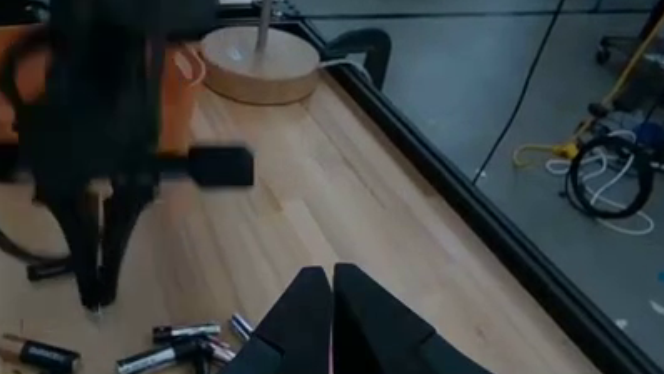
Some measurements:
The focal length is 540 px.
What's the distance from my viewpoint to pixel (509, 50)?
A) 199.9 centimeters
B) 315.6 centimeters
B) 315.6 centimeters
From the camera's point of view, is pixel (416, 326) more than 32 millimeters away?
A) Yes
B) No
A) Yes
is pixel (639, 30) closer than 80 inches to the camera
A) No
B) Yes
A) No
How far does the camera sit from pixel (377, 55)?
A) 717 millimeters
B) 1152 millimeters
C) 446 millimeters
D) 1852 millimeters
A) 717 millimeters
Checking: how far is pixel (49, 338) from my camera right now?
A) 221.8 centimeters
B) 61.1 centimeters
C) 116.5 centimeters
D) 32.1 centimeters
D) 32.1 centimeters
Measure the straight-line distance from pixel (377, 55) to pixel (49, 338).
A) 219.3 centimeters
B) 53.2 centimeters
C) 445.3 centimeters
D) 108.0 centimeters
B) 53.2 centimeters
